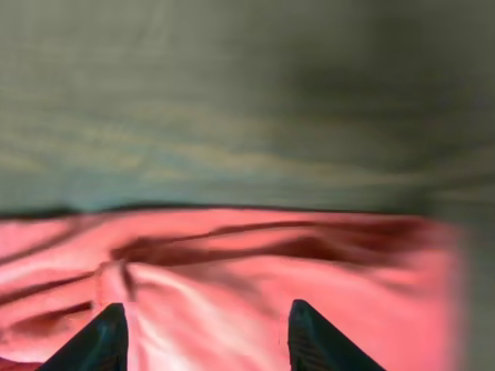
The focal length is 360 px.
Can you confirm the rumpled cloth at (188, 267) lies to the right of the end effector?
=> No
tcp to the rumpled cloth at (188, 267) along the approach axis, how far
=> The rumpled cloth at (188, 267) is 12.7 centimetres ahead.
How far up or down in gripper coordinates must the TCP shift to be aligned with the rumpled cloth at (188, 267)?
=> Shift 7.0 centimetres down.
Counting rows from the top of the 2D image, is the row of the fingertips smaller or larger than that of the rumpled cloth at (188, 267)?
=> The row number is larger for the fingertips.
